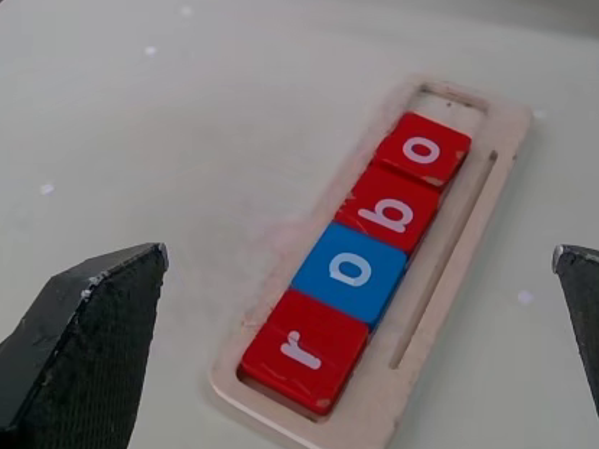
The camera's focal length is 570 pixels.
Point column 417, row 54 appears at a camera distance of 0.276 m.
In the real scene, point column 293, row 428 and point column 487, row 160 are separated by 0.133 m, point to point.
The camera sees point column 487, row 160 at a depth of 0.232 m.
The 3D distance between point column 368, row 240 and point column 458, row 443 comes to 0.073 m.
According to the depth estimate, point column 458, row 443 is 0.169 m from the camera.
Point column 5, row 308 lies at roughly 0.195 m from the camera.
